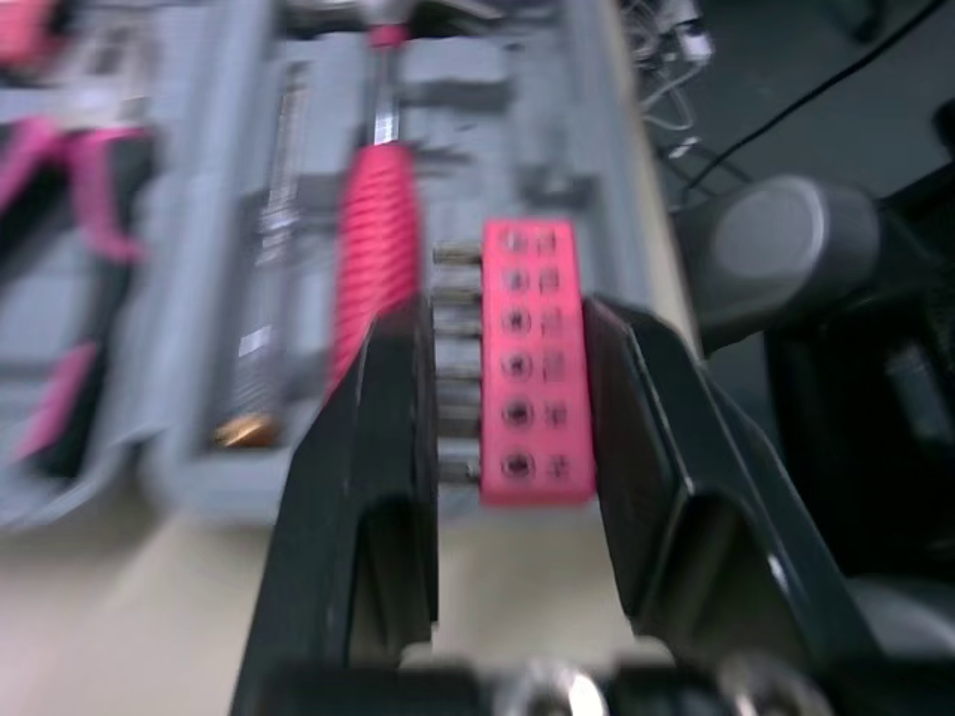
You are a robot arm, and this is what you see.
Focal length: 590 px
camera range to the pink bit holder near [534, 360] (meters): 0.08
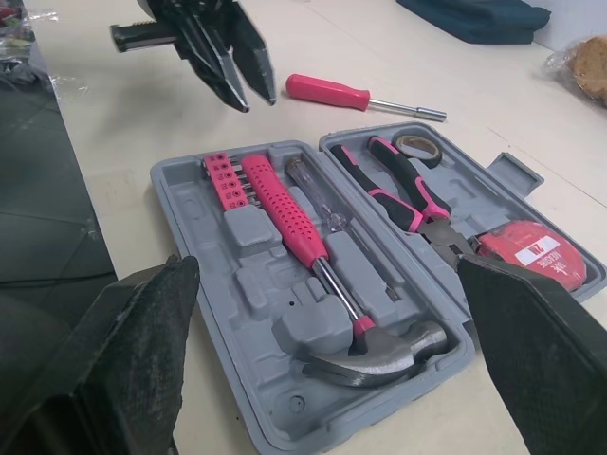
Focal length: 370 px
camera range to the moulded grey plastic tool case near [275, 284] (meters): 0.20
